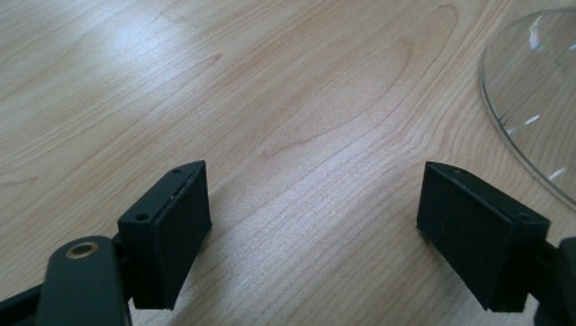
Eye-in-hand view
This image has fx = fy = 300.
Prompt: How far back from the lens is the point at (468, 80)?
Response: 13.4 centimetres

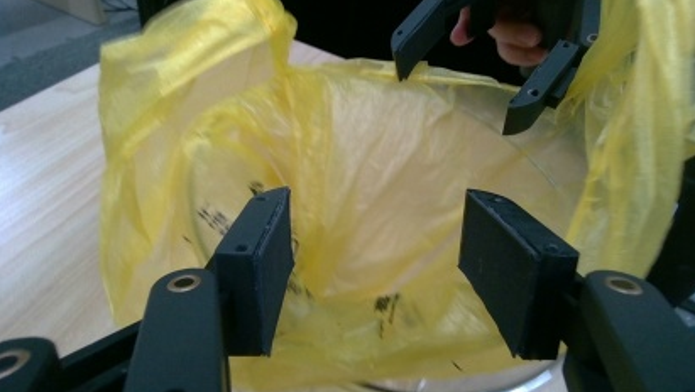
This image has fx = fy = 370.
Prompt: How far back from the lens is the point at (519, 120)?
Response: 15.4 centimetres

